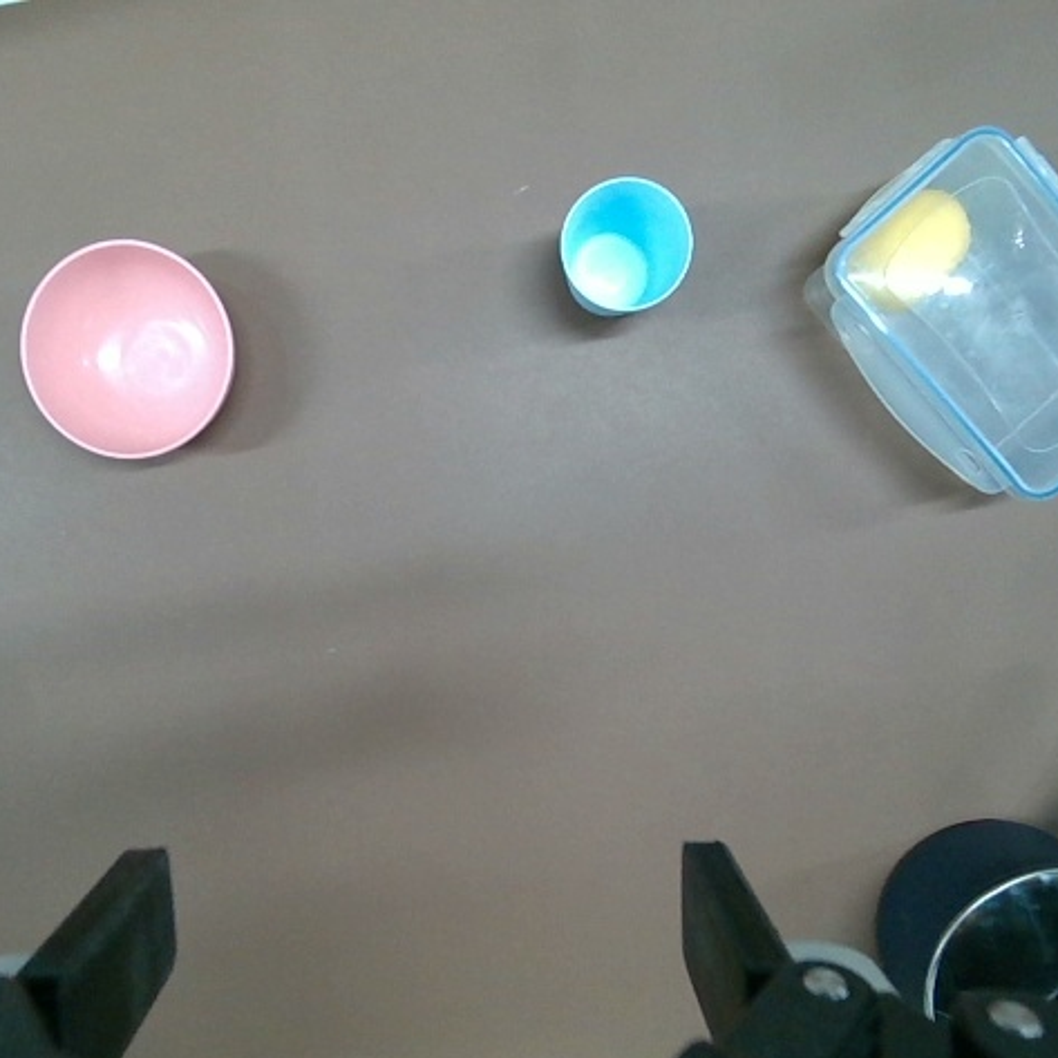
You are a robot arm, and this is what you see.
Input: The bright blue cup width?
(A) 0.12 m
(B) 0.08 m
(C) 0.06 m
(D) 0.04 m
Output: B
